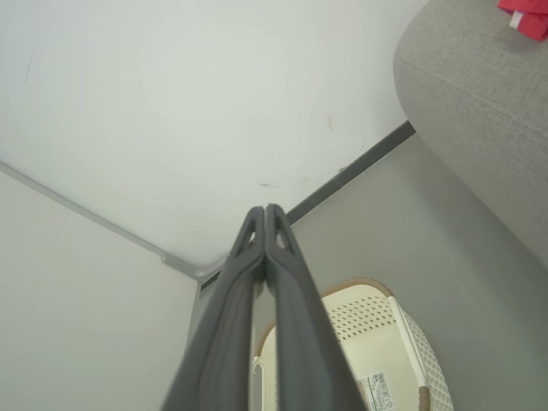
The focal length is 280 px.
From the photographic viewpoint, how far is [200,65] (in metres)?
0.70

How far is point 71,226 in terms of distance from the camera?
887mm

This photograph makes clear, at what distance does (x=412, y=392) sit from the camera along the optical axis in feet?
1.52

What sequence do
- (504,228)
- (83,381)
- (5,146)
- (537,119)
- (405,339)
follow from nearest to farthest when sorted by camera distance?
(537,119) < (405,339) < (504,228) < (83,381) < (5,146)

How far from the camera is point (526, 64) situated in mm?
254

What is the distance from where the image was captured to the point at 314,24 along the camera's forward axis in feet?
2.19

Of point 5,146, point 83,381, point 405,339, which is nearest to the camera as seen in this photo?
point 405,339

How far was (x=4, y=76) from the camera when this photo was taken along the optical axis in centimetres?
67.4

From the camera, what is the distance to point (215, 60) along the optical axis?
70.0cm

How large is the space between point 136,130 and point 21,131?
345 mm

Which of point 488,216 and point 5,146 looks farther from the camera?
point 5,146

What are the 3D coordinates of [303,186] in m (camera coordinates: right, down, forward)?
(0.096, -0.061, 0.945)

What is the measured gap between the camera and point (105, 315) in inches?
30.80

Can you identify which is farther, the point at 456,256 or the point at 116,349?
the point at 116,349

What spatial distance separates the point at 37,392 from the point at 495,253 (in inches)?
40.07

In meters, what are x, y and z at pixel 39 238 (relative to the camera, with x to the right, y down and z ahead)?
(-0.711, 0.099, 0.787)

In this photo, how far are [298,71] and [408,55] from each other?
333mm

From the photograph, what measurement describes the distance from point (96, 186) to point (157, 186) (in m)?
0.21

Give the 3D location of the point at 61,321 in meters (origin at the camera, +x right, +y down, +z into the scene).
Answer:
(-0.576, 0.313, 0.691)

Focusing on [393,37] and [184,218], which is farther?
[184,218]

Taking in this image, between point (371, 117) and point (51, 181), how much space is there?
40.51 inches

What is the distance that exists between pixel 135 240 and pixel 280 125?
27.47 inches

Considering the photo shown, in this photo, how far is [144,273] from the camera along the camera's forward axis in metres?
0.98
